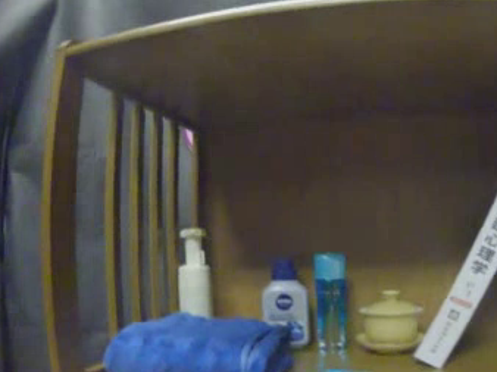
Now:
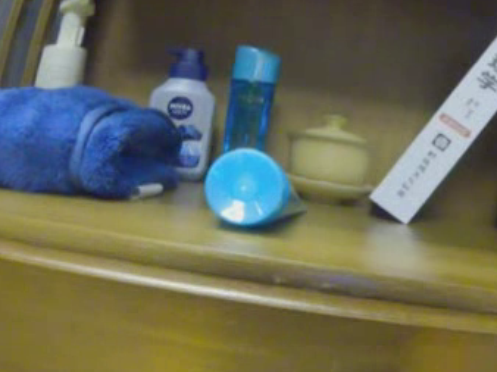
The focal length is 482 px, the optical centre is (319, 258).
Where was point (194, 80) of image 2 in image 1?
[290, 280]
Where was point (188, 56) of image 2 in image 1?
[282, 265]
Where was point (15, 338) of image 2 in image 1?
out of view
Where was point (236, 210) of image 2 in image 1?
out of view
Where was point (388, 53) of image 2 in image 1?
[423, 221]
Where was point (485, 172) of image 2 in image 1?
out of view
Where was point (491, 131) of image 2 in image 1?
out of view
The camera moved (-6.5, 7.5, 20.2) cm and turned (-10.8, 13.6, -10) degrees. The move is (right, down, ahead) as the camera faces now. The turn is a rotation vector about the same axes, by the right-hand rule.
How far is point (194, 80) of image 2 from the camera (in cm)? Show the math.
In image 1: (290, 280)
Lens distortion: too large to triangulate
Estimated depth ≈ 39.9 cm
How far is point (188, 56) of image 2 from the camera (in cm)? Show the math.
In image 1: (282, 265)
Lens distortion: too large to triangulate
Estimated depth ≈ 39.0 cm
